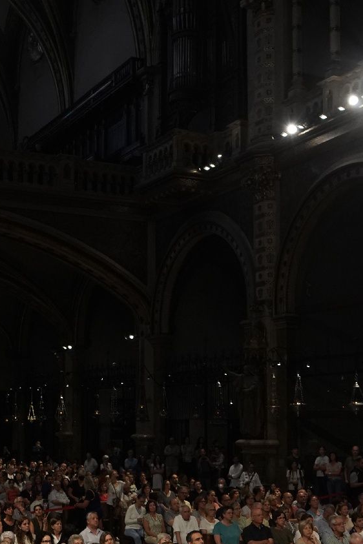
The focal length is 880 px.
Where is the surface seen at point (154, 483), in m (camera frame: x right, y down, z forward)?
(-0.55, 4.35, 17.89)

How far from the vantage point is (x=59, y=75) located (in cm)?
2711

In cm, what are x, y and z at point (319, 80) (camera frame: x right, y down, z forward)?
(272, -377, 1855)

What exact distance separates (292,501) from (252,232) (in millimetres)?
7275

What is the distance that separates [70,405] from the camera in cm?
2593

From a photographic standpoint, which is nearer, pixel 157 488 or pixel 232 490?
pixel 232 490

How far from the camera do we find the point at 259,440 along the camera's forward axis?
694 inches

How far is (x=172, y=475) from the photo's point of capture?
1558 cm

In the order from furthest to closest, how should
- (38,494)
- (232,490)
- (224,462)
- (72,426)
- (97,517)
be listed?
(72,426) → (224,462) → (38,494) → (232,490) → (97,517)

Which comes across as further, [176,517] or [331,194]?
[331,194]

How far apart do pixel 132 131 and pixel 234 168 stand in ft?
17.3

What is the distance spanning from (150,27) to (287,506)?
1425 cm

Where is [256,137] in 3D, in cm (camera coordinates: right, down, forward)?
(150, -268, 1855)

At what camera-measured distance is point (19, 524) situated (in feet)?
34.0

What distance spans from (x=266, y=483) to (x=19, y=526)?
839cm

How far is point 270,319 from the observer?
706 inches

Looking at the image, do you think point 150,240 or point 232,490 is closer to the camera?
point 232,490

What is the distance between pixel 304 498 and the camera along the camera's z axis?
1307 cm

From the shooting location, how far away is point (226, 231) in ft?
65.0

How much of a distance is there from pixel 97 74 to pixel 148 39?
136 inches

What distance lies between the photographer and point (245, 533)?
10.4 meters

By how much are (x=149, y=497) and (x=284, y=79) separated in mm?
9127

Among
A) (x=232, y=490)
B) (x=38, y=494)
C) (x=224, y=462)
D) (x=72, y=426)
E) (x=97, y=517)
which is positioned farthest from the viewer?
(x=72, y=426)
